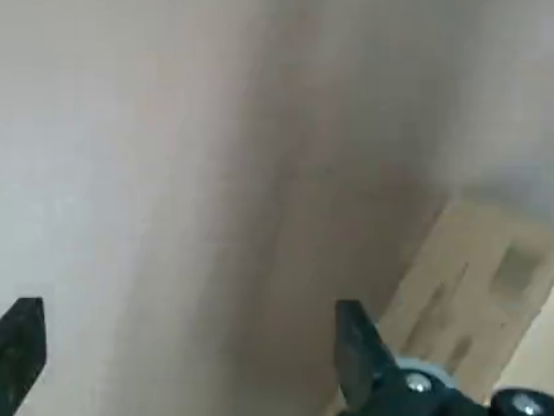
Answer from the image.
Prompt: Approach-axis distance from fingertips to the box near (496,299), please.
Response: 30.4 cm

Prompt: Do you need to move left to be aligned with the box near (496,299)?
Response: No

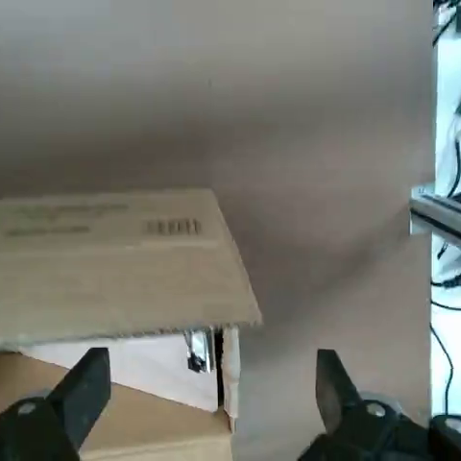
Prompt: Approach-axis distance from fingertips to the clip near (197,351), please.
Response: 24.6 cm

Prompt: Do you need to move left to be aligned with the clip near (197,351)?
Response: Yes

